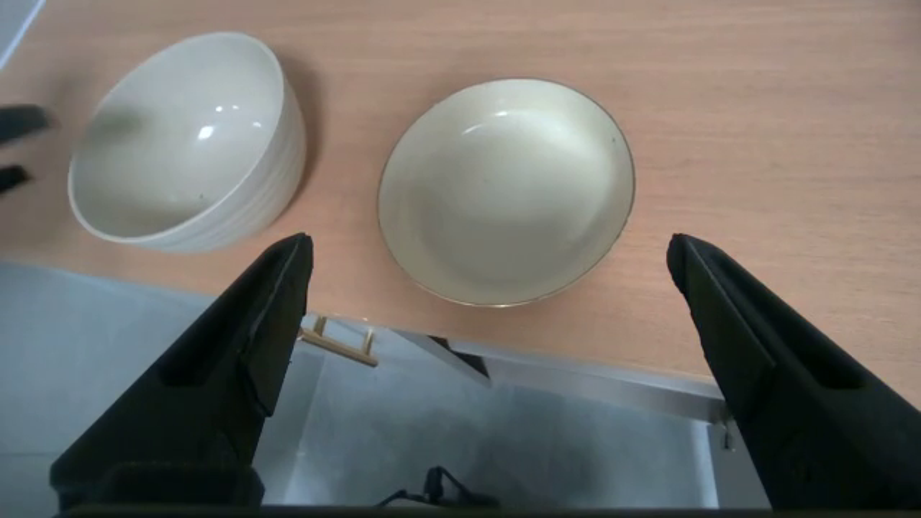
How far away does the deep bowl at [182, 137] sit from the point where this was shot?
Roughly 36.1 cm.
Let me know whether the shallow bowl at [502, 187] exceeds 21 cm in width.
No
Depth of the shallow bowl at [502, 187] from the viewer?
Approximately 30.8 cm.
